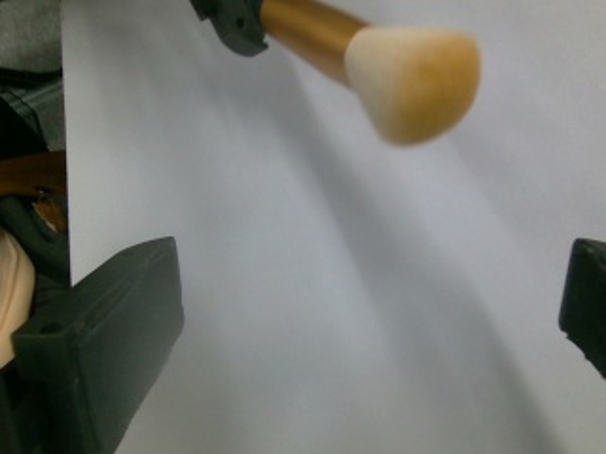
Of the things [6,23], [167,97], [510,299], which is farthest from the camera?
[6,23]

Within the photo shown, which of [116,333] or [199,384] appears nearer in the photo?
[116,333]

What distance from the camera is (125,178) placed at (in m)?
0.199

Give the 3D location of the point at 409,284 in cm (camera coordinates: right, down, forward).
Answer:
(4.0, 2.1, 14.9)

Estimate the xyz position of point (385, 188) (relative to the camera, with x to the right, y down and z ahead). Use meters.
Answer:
(0.034, -0.016, 0.166)

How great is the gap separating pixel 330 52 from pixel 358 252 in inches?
2.99

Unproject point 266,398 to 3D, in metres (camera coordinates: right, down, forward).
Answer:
(-0.013, 0.061, 0.147)

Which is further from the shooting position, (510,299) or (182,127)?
(182,127)

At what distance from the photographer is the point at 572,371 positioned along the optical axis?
12.6 cm

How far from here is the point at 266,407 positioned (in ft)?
0.479

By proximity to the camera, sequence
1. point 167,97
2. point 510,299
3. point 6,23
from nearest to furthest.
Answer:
point 510,299 → point 167,97 → point 6,23

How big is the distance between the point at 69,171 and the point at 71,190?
0.037 feet

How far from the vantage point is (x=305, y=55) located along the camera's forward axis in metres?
0.123

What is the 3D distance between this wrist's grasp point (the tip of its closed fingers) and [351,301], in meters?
0.046

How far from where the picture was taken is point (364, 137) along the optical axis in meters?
0.177

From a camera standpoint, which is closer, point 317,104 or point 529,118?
point 529,118

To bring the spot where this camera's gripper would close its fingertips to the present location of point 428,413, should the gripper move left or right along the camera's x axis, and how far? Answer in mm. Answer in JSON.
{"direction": "right", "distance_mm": 25}

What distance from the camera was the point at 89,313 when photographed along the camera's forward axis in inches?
2.48

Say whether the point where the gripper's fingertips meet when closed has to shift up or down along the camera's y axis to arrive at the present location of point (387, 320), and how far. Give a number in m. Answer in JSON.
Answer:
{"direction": "down", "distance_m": 0.028}

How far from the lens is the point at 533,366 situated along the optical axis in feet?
0.426

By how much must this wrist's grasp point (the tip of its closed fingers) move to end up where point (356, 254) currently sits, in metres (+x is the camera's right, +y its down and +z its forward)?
(0.004, 0.004, 0.047)

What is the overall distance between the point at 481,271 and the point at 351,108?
0.090 meters

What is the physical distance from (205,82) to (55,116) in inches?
48.73

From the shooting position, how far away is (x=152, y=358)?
78mm

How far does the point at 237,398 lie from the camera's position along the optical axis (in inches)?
5.88

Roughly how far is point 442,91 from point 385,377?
0.097 metres
